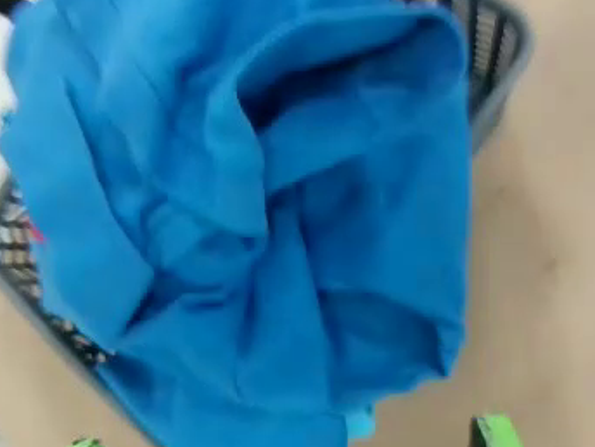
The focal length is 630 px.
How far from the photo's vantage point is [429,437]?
39.5 cm

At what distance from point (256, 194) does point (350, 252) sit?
2.69 inches

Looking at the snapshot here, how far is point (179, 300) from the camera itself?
25.3cm

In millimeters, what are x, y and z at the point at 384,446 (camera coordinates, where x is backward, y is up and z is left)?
(-403, -149, -59)

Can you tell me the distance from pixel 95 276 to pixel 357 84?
0.129 metres

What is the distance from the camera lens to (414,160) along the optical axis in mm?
263

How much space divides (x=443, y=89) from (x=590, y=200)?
200 mm

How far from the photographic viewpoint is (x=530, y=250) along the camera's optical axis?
0.392m

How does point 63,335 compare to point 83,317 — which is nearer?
point 83,317

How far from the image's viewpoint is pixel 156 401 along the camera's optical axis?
31.6 centimetres

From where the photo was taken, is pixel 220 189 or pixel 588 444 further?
pixel 588 444

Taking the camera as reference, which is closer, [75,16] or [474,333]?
[75,16]

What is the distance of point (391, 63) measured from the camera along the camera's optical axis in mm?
238

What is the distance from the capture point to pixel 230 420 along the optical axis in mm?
303

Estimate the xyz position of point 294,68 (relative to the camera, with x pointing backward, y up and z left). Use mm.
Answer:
(-229, 58, 1)

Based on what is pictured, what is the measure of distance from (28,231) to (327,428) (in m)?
0.251

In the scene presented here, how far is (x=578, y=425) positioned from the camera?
365 millimetres

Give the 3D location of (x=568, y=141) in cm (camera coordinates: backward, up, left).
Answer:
(-39.4, 5.9, -18.0)

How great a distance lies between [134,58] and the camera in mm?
223

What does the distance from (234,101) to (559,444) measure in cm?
31.0

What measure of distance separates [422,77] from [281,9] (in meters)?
0.061
